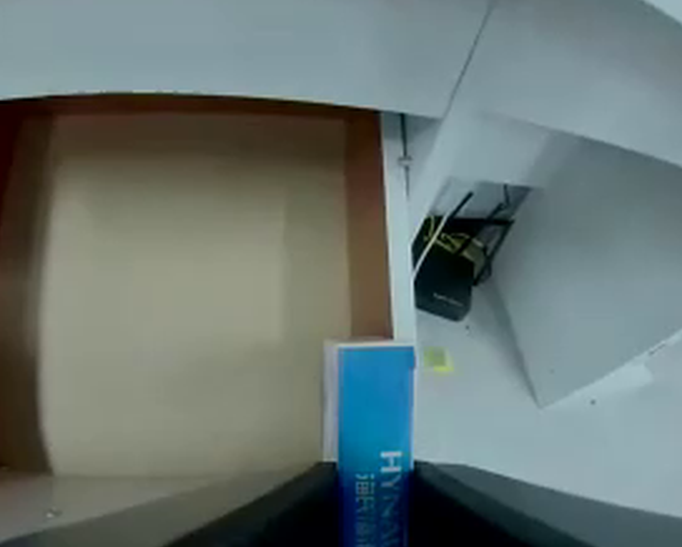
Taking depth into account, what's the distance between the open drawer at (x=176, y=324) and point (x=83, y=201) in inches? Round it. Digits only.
6
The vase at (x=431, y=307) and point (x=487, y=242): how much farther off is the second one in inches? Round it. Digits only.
not visible
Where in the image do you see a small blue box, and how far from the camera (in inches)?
(x=369, y=410), 4 inches
